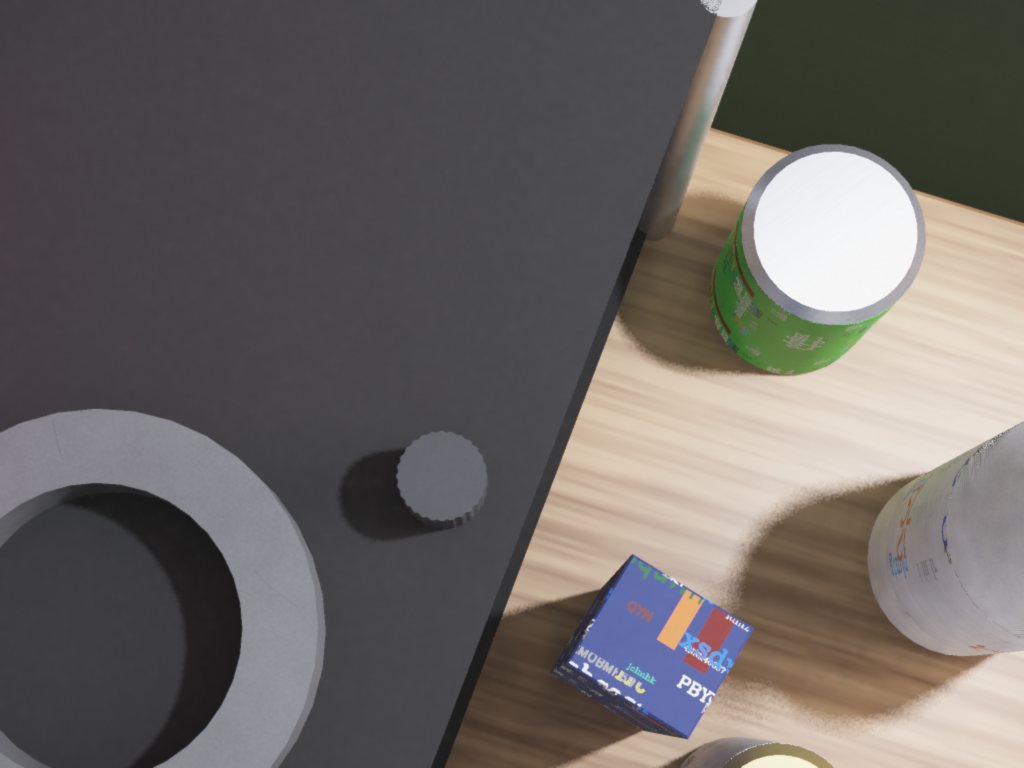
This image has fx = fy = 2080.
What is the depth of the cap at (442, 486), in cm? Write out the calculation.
Real size ≈ 2.5 cm
Opposite edges: (437, 433), (446, 528)
Size in the image = √((446 - 437)² + (528 - 433)²) = 95 px
Distance from the camera = focal length × real size / size in the image = 2080 × 2.5 / 95 = 54.7 cm
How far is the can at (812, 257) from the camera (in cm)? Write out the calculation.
Real size ≈ 6.4 cm
Opposite edges: (749, 195), (876, 321)
Size in the image = √((876 - 749)² + (321 - 195)²) = 179 px
Distance from the camera = focal length × real size / size in the image = 2080 × 6.4 / 179 = 74.4 cm
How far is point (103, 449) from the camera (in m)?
0.54
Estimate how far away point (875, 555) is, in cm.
82.4
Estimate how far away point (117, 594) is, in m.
0.56
